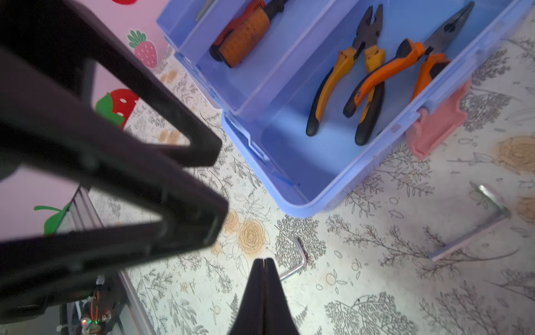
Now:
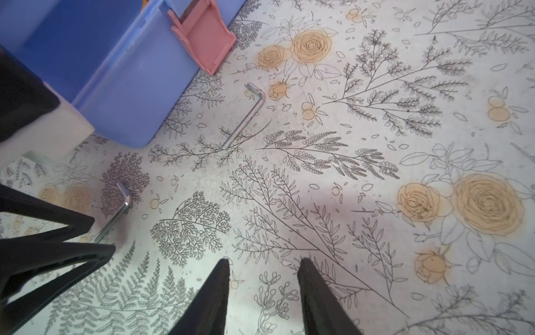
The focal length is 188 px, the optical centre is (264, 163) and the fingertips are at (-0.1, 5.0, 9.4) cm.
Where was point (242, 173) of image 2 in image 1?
[458, 303]
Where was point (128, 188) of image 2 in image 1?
[302, 248]
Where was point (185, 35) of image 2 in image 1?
[422, 127]
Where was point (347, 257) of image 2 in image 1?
out of view
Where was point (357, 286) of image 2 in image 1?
out of view
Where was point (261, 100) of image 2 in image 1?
[501, 215]
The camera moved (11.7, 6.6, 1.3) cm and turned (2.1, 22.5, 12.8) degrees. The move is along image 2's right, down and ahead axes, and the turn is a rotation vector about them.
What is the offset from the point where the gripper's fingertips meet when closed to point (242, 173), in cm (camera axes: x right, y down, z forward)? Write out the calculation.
In image 1: (458, 303)
Lens distortion: small
Corrected for the turn = (458, 303) rotated by (-2.1, -22.5, -12.8) degrees = (366, 247)
Shift in x = 366 - 242 = 124 px
Pixels from centre = 366 - 264 = 102 px
Depth = (focal length * move right - pixels from centre * move ahead) / shift = (188 * 11.7 - 102 * 1.3) / 124 = (2199.6 - 132.6) / 124 = 2067 / 124 = 16.7 cm
Right of the camera = (x - centre x) * depth / focal length = (242 - 264) * 16.7 / 188 = -2.0 cm
Down from the camera = (y - centre y) * depth / focal length = (173 - 163) * 16.7 / 188 = 0.9 cm
Offset = (right, down, depth) - fingertips = (-2.0, 0.9, 16.7) - (-0.1, 5.0, 9.4) = (-1.9, -4.1, 7.3) cm
Is that point where the fingertips would close? no
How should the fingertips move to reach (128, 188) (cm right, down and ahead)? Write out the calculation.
In image 1: (302, 248)
Lens distortion: small
Corrected for the turn = (302, 248) rotated by (-2.1, -22.5, -12.8) degrees = (247, 252)
Shift in x = 247 - 128 = 119 px
Pixels from centre = 247 - 264 = -17 px
Depth = (focal length * move right - pixels from centre * move ahead) / shift = (188 * 11.7 - (-17) * 1.3) / 119 = (2199.6 - (-22.1)) / 119 = 2221.7 / 119 = 18.7 cm
Right of the camera = (x - centre x) * depth / focal length = (128 - 264) * 18.7 / 188 = -13.5 cm
Down from the camera = (y - centre y) * depth / focal length = (188 - 163) * 18.7 / 188 = 2.5 cm
Offset = (right, down, depth) - fingertips = (-13.5, 2.5, 18.7) - (-0.1, 5.0, 9.4) = (-13.4, -2.5, 9.3) cm
Is that point where the fingertips would close? no
